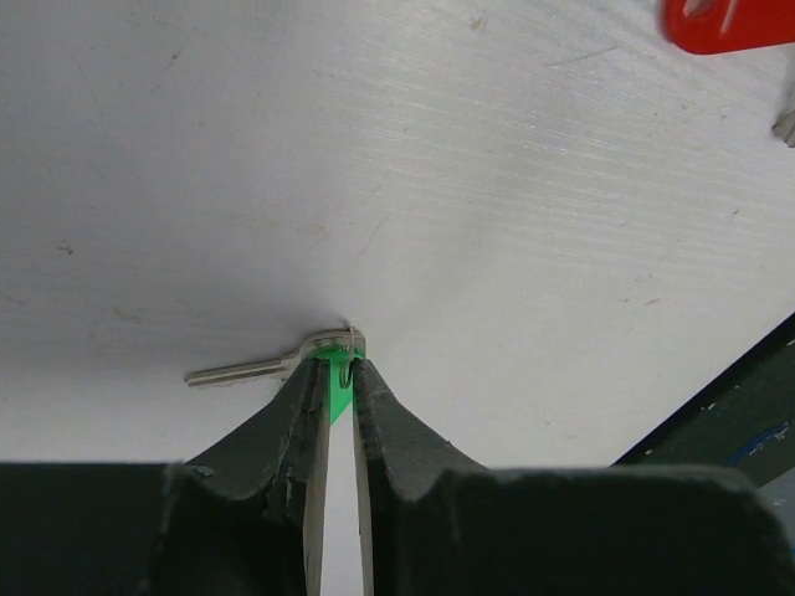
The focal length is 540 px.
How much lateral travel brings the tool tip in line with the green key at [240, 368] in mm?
It's 29 mm to the left.
